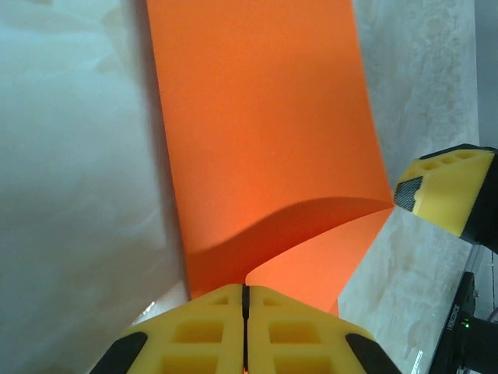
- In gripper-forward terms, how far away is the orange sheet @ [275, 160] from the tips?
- Roughly 0.049 m
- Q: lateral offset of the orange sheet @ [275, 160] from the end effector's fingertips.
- Right by 0.012 m
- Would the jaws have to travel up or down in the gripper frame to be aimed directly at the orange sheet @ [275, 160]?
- Up
